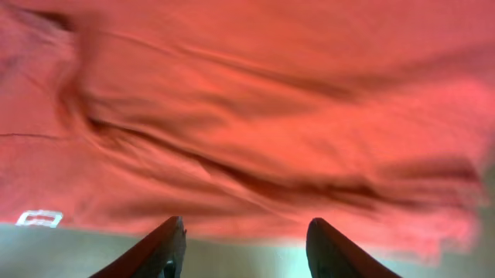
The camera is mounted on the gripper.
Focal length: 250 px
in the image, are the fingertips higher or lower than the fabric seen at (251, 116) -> Lower.
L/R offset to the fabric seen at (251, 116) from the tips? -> Right: 0.5 centimeters.
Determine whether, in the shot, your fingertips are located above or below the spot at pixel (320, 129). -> Below.
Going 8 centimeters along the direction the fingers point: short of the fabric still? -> Yes.
